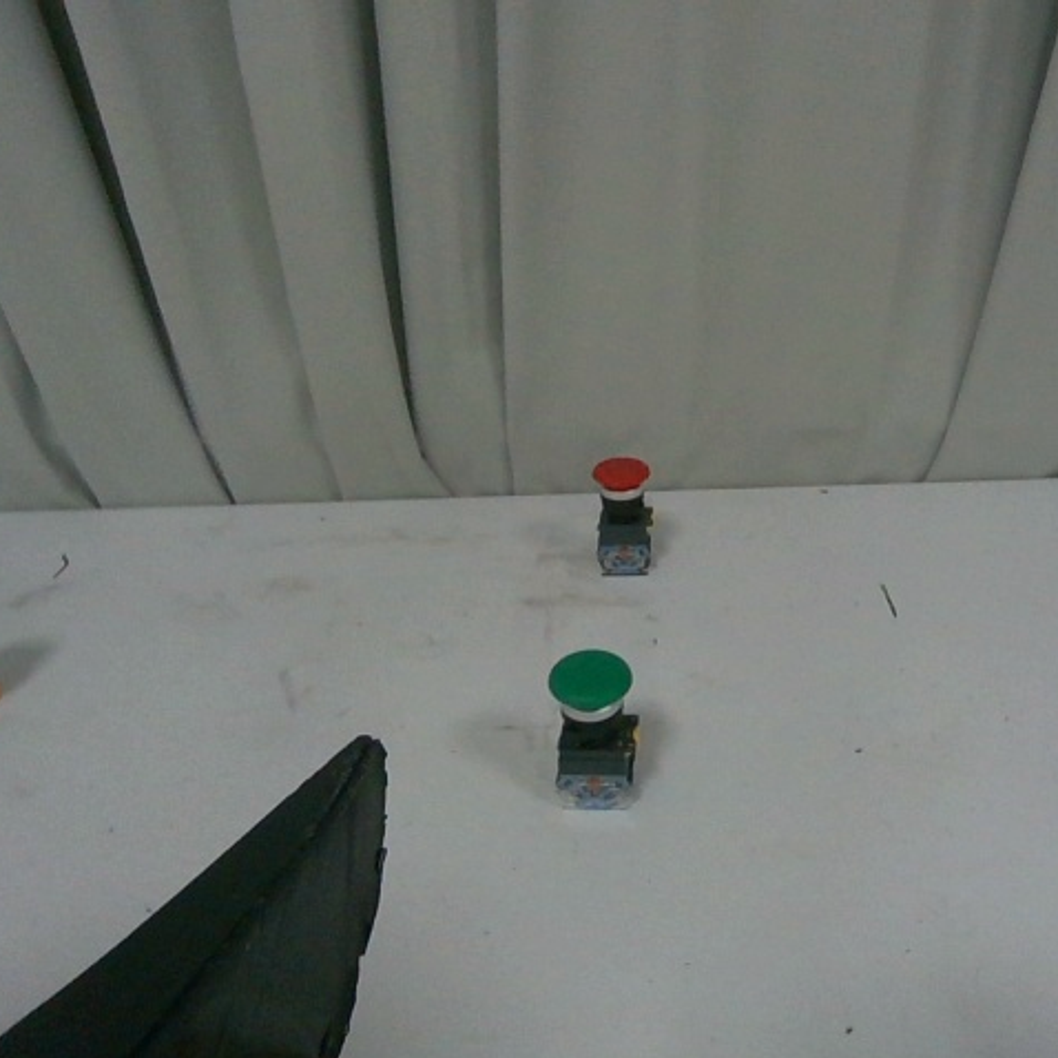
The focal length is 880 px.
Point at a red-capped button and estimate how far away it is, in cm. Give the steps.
Pixel: (618, 474)
Edge pixels: (594, 473), (649, 473)
Apparent size = 649 - 594 = 55 px
Physical size ~ 3.6 cm
Depth = focal length * physical size / apparent size = 880 * 3.6 / 55 = 57.6 cm
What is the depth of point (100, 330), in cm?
61.2
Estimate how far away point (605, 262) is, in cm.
58.5
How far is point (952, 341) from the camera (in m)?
0.643
